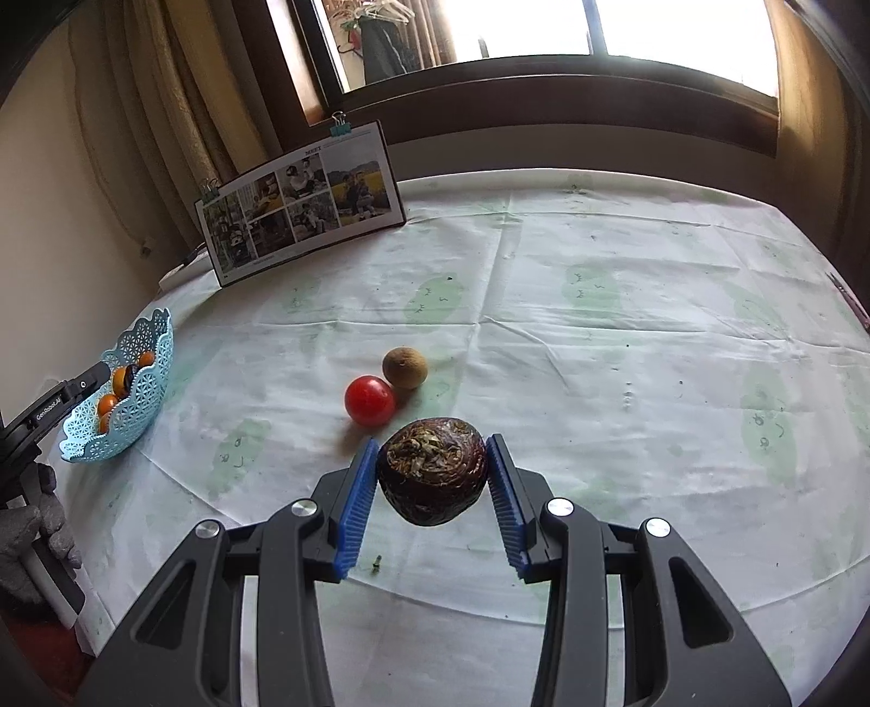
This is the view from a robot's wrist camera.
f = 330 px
Prompt: Can you estimate how wide the small brown fruit at (406, 369) actually is? Round it. Spell it out.
Response: three centimetres

Prompt: Estimate depth: the small brown fruit at (406, 369). Round it. Spell it out.
Response: nineteen centimetres

Prompt: What distance is there between the dark wrinkled fruit at (430, 467) and the small brown fruit at (406, 369)? Round it. Spell it out.
Response: nine centimetres

